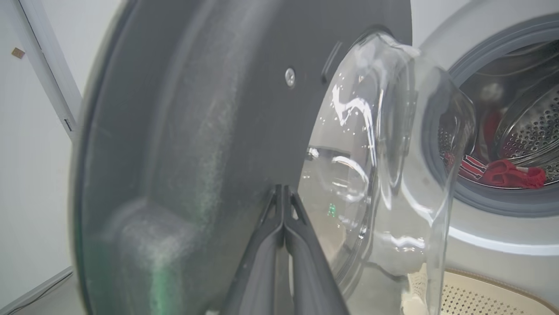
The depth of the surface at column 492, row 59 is thirty centimetres.
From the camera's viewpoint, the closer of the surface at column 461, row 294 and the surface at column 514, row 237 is the surface at column 514, row 237.
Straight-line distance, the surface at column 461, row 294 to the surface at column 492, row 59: forty-nine centimetres.
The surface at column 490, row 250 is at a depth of forty-one centimetres.
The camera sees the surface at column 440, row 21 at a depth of thirty-one centimetres.
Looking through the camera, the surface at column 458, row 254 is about forty-five centimetres away.
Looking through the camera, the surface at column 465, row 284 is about forty-five centimetres away.
